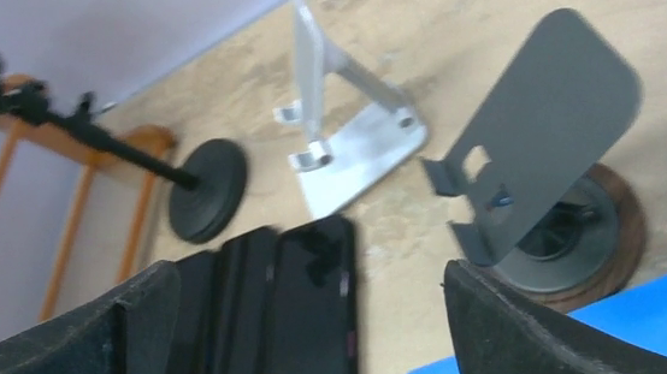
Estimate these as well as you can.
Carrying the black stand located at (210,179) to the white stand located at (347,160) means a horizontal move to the right in the frame.
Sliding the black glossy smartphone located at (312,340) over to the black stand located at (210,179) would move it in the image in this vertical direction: up.
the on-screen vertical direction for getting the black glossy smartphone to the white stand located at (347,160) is up
